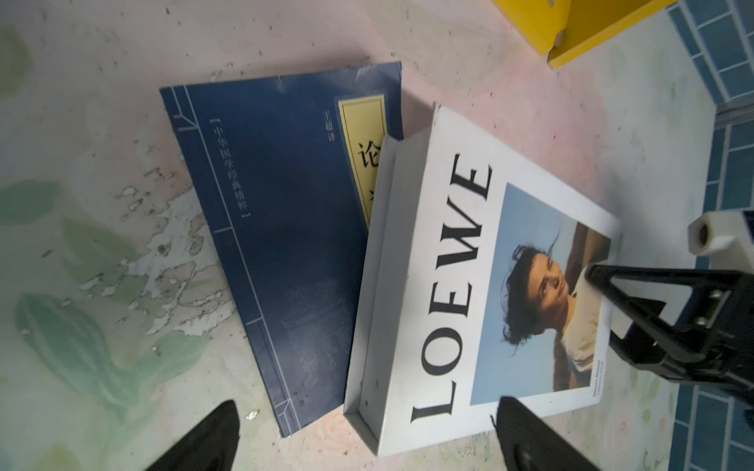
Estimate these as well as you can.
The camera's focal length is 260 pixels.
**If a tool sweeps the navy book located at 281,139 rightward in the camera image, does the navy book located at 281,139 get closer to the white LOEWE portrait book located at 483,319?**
yes

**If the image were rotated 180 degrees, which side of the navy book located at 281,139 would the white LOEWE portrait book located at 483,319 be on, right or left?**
left

